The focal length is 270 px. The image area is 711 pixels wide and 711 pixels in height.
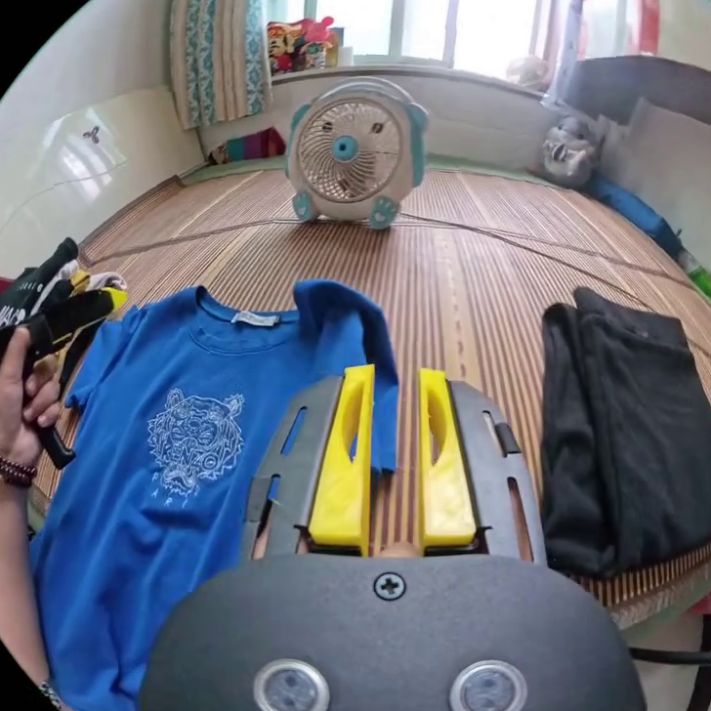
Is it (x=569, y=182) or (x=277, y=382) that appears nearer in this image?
(x=277, y=382)

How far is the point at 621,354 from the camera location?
0.25 metres

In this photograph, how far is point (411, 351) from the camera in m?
0.35

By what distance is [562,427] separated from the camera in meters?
0.23

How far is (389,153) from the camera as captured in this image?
0.49 m

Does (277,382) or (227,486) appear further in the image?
(277,382)

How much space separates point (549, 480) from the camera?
0.677 ft

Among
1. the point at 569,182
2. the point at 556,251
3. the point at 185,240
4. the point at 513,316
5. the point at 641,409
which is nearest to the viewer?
the point at 641,409

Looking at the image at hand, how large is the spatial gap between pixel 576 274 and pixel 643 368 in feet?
0.99

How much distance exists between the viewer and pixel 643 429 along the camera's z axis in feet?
0.62

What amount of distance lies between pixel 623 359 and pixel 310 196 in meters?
0.68

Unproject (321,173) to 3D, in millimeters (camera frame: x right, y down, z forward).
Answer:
(-89, -413, 551)

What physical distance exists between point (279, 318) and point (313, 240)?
0.884 feet

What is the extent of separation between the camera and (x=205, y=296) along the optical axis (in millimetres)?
425

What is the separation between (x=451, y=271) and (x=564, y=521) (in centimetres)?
42.7

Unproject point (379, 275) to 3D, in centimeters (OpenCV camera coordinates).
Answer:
(4.0, -14.1, 47.1)

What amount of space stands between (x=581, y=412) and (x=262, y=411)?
0.37 meters

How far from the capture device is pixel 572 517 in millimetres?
168

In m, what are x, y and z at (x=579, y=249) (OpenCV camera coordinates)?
(0.583, -0.302, 0.539)

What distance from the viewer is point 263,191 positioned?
89.5 centimetres

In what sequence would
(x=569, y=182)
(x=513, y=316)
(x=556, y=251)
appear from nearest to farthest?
(x=513, y=316) → (x=556, y=251) → (x=569, y=182)

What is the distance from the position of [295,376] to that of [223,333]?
0.15m
